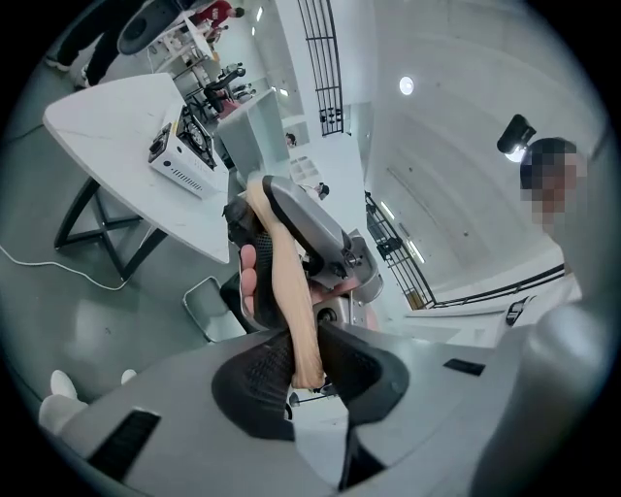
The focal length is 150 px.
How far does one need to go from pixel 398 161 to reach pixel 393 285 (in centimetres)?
443.6

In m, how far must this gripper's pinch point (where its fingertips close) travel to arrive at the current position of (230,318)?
1.697

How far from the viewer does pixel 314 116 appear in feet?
11.391

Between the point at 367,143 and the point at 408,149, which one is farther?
the point at 367,143

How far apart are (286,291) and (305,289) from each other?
12mm

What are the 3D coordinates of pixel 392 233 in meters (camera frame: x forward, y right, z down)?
(4.364, 2.654, -0.466)

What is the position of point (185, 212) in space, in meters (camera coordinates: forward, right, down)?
(0.378, -0.398, -0.114)

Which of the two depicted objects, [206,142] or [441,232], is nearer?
[206,142]

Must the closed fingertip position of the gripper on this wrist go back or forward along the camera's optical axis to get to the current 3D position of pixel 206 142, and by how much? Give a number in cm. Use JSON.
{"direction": "forward", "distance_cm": 34.4}

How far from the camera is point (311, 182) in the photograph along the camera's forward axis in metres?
3.108

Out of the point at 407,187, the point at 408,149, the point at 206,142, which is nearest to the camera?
the point at 206,142

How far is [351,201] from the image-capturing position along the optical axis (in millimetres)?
2919

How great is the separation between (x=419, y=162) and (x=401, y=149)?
0.891 metres

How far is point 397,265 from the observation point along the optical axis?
3930mm

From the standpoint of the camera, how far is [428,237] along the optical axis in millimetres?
4472

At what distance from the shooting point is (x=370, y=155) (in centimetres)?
500.0

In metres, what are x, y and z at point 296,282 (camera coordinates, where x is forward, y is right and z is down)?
(0.096, -0.009, 0.024)

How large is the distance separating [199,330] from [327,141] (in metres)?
5.045

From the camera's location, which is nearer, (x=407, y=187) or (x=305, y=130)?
(x=305, y=130)

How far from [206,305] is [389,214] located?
21.735ft

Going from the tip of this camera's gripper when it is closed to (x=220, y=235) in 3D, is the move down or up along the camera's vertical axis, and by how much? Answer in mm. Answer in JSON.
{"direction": "up", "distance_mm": 106}

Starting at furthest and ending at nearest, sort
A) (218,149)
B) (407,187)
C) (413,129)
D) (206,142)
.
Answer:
(407,187)
(413,129)
(218,149)
(206,142)

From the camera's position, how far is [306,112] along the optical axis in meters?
3.297

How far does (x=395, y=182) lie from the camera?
16.709 ft

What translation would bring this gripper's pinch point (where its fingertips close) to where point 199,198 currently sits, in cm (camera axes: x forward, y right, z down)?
(36.0, -43.5, -24.4)

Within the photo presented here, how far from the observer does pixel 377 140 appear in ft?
14.413

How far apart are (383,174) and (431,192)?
230.6 centimetres
